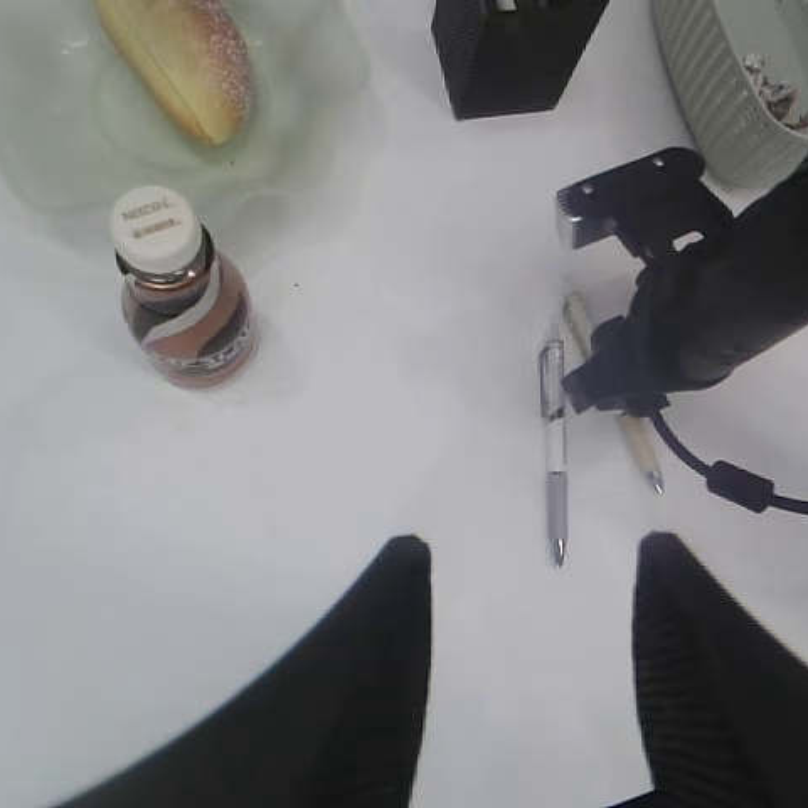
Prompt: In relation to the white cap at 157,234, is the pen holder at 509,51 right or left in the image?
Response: right

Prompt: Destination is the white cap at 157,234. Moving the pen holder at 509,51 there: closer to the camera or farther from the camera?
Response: closer

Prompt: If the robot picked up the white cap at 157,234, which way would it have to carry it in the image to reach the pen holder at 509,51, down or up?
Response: up

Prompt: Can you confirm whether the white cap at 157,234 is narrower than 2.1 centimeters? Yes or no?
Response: no

